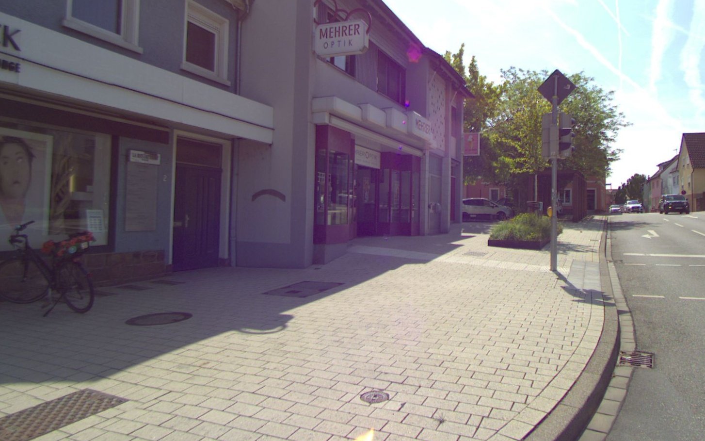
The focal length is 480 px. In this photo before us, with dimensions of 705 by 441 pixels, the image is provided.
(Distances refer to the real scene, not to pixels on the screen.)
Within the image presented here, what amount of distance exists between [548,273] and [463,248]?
3342 millimetres

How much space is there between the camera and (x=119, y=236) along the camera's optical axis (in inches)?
349

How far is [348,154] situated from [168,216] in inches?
173

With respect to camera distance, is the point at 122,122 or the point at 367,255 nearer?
the point at 122,122

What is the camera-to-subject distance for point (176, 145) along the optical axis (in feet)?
33.3

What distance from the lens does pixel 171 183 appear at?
9756 millimetres

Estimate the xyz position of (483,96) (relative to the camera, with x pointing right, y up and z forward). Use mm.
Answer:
(6766, 6167, 24176)

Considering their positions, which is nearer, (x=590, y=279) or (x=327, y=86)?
(x=590, y=279)

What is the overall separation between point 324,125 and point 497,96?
57.1 feet

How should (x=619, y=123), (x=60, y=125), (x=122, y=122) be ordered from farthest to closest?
1. (x=619, y=123)
2. (x=122, y=122)
3. (x=60, y=125)

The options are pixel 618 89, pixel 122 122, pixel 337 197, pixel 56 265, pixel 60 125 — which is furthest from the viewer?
pixel 618 89

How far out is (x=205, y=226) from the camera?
10782 millimetres

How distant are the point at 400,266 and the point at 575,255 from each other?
4927mm

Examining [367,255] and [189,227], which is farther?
[367,255]

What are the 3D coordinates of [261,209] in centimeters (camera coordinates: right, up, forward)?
(-204, 24, 1103)

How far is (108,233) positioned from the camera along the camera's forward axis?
8.65 meters

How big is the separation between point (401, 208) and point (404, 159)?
149 centimetres

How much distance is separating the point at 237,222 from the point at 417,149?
6047 millimetres

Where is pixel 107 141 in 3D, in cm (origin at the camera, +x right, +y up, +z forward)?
(-426, 134, 872)

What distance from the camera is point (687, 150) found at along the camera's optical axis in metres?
62.6

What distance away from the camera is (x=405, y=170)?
16217 millimetres

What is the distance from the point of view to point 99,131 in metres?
8.20

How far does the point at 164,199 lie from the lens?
9660 mm
